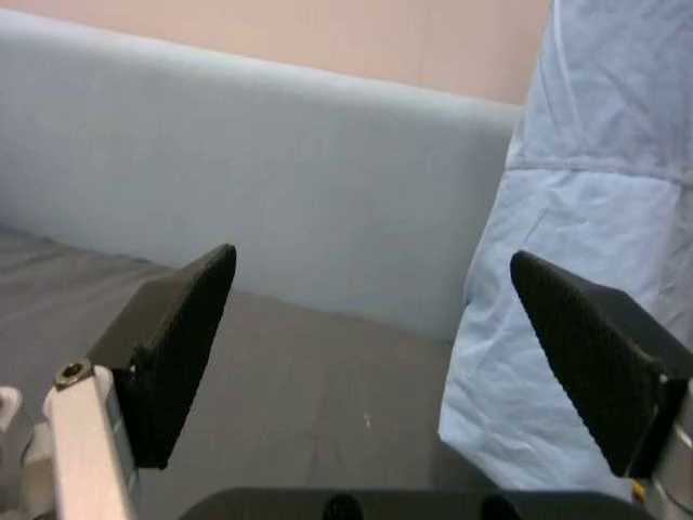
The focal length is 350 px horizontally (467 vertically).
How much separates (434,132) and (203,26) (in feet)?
1.705

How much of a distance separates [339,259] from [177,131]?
1.326ft

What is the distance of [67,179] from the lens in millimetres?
811

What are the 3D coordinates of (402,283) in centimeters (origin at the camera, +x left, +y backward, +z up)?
(-12.9, -76.5, -3.3)

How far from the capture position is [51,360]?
47.9 centimetres

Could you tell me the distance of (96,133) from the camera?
2.530ft

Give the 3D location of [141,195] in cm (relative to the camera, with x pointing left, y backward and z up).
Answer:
(45.9, -79.9, 11.6)

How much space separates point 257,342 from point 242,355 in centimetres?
4.4

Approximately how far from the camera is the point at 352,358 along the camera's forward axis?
2.027 feet

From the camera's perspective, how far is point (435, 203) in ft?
2.357

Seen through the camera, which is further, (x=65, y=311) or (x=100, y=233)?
(x=100, y=233)

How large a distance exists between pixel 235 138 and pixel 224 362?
37.1 cm

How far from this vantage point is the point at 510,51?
698 mm

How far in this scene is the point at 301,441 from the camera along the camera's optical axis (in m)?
0.442

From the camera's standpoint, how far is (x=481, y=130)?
0.677 metres

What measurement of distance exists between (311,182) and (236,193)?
0.558ft

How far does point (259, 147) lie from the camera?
0.745 metres

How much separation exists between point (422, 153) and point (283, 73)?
0.310 m

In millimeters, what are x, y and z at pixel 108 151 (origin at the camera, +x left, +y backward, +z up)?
(520, -778, 187)

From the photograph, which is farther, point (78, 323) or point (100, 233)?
point (100, 233)
